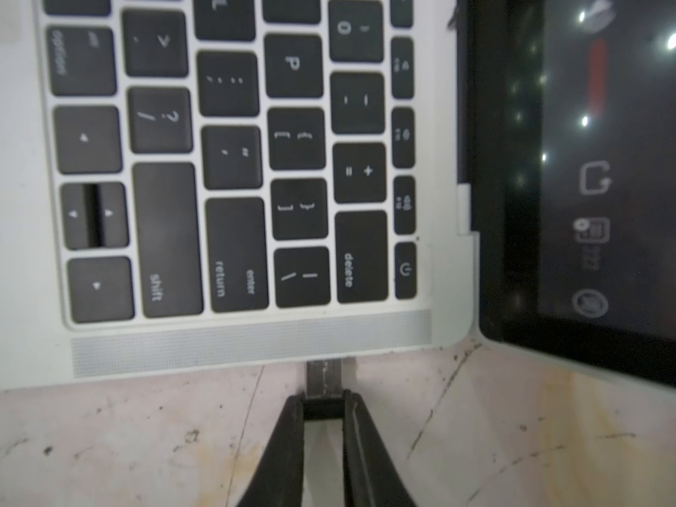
The camera sees the surface at (368, 328) at a depth of 3.5 inches.
The surface at (70, 235) has a depth from the camera of 2.8 inches.
From where the picture was taken, the surface at (420, 150) is about 3.4 inches away.
The depth at the surface at (60, 64) is 2.6 inches.
In camera coordinates, the surface at (16, 311) has a depth of 2.8 inches.
In camera coordinates, the surface at (439, 197) has a depth of 3.5 inches.
